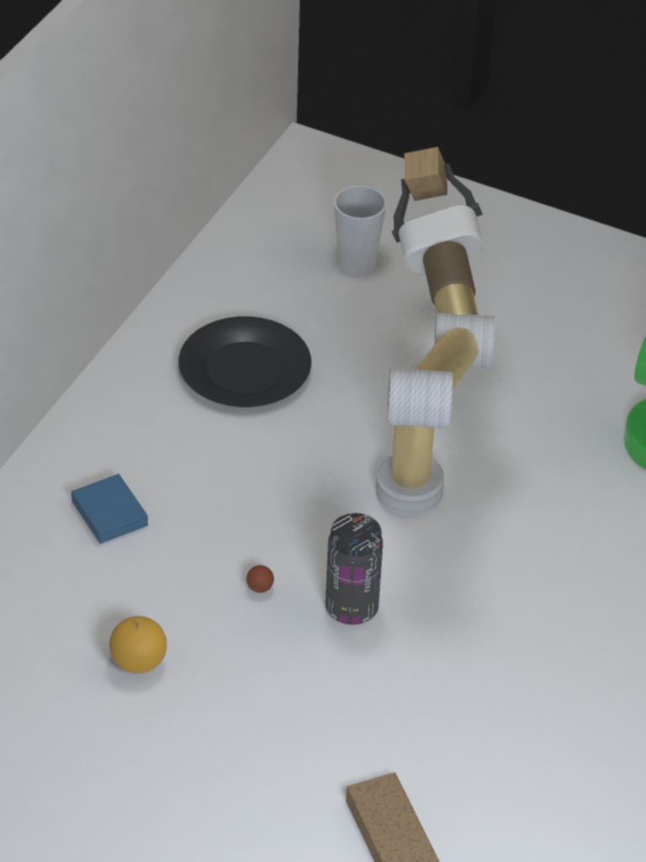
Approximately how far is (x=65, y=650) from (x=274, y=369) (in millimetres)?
538

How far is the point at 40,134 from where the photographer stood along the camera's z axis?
273.0cm

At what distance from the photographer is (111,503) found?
287.5 centimetres

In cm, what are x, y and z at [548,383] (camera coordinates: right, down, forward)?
(29.7, -6.3, 307.9)

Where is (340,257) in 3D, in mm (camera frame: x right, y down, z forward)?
(24, -238, 3208)

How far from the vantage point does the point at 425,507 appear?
289.2cm

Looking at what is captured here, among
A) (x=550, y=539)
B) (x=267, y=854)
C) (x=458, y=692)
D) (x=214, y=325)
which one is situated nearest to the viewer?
(x=267, y=854)

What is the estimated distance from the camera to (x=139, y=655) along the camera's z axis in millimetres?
2671

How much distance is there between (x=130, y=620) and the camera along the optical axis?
8.826 ft

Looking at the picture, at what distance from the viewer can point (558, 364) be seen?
3.105 meters

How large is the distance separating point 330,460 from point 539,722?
0.479 meters

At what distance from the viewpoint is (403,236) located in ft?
9.581

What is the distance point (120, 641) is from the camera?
105.35 inches

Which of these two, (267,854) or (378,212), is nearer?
(267,854)

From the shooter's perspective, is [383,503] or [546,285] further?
[546,285]

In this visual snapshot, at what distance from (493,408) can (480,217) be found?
389mm

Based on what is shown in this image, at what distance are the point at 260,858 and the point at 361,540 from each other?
38.7 centimetres
